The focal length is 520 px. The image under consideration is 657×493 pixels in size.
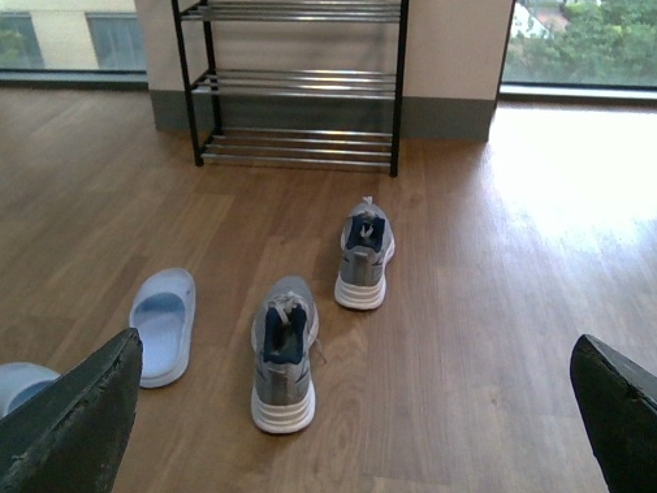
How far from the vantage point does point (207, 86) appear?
1.40 m

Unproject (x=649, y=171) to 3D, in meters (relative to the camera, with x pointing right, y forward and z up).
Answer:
(0.816, 1.321, 0.192)

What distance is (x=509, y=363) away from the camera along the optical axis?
0.79 m

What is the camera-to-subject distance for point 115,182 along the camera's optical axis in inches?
49.37

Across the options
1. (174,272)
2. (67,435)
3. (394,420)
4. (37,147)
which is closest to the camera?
(67,435)

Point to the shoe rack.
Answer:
(295, 83)

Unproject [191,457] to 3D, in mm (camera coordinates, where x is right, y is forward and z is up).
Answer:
(-176, 669, -272)

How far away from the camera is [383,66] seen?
1.34 meters

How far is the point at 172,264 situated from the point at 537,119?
1.22 metres

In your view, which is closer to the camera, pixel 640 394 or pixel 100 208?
pixel 640 394

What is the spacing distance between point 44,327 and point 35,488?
89.8 cm

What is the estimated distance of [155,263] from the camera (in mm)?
988

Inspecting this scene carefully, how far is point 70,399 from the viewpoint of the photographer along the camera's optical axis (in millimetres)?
76

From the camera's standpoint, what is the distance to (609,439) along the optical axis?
8.9cm

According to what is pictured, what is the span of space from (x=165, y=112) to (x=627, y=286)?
4.154 ft

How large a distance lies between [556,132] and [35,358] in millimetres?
1437

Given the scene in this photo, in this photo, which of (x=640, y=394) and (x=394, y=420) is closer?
(x=640, y=394)

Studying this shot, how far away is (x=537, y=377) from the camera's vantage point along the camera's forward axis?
2.531 feet
